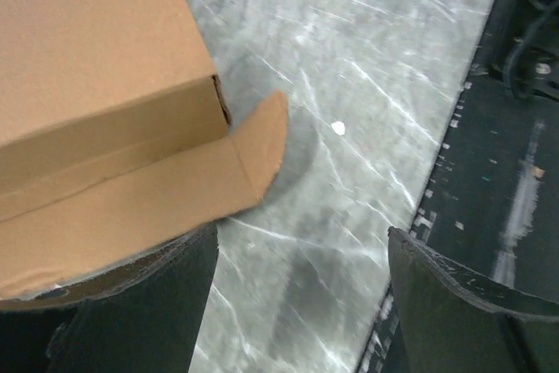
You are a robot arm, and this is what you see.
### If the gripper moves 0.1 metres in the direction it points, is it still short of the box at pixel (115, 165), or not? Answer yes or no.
No.

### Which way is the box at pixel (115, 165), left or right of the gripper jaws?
To bring the tool in line with the box at pixel (115, 165), nudge it left.

